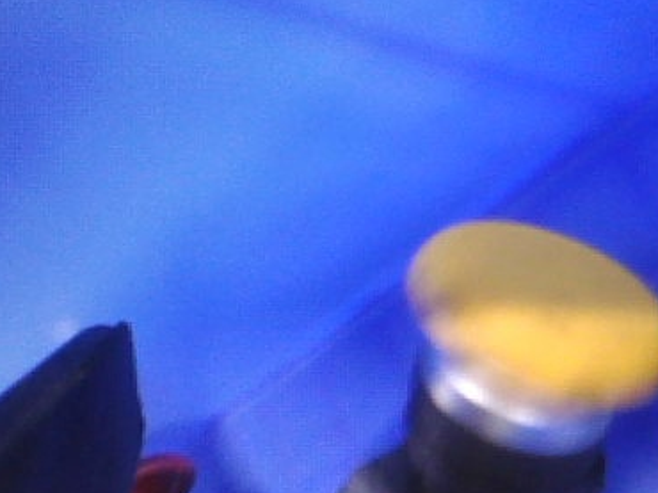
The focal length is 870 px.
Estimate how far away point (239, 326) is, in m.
0.173
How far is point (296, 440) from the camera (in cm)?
20.7
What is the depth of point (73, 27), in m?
0.093
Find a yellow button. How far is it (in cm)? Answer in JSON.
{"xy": [518, 301], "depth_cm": 12.9}
